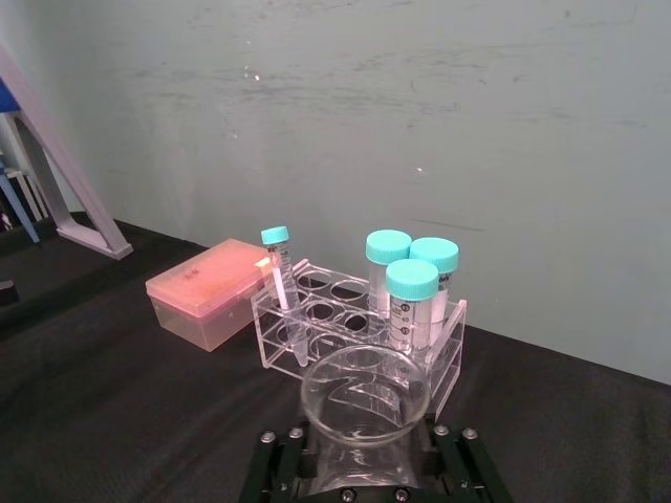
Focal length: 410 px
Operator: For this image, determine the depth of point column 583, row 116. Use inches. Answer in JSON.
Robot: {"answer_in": 20.6}
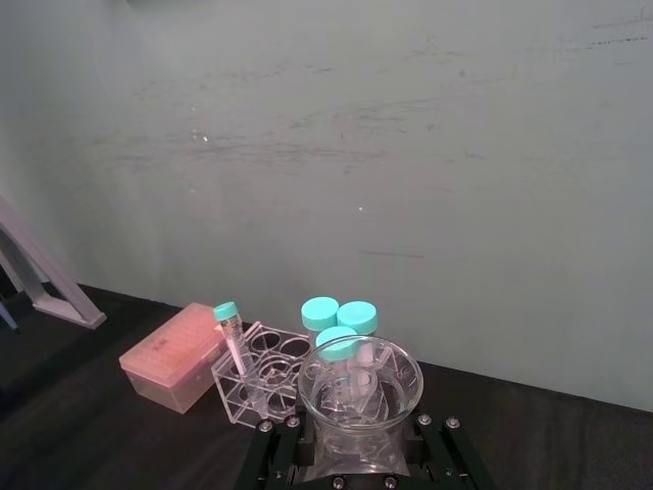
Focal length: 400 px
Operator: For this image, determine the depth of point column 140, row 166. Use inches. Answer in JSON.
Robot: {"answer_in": 37.6}
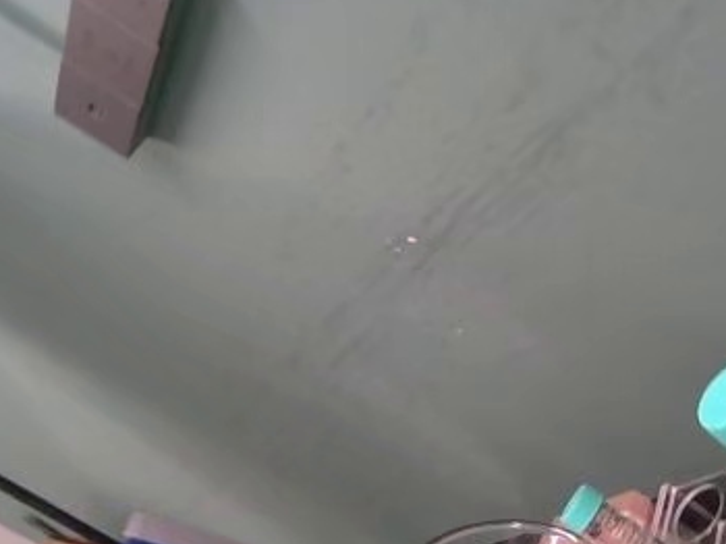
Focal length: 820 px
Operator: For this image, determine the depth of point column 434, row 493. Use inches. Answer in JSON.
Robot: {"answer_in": 50.0}
